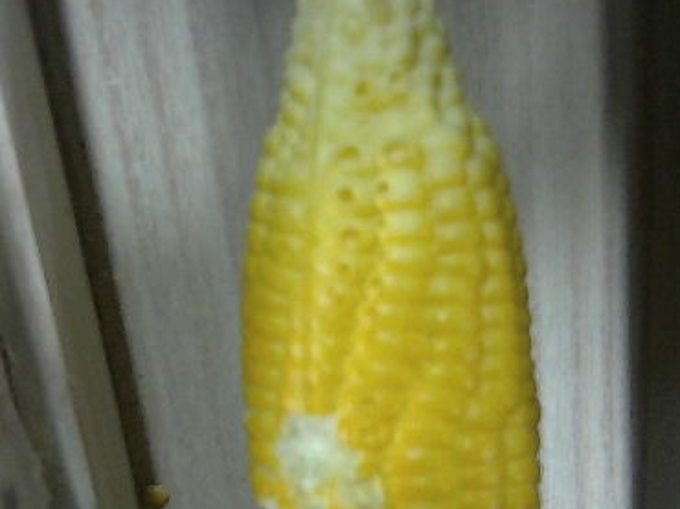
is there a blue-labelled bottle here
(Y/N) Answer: N.
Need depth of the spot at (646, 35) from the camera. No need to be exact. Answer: 18 centimeters.
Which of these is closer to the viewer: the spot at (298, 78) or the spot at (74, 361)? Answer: The spot at (298, 78).
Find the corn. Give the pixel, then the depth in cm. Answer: (397, 381), 12 centimeters
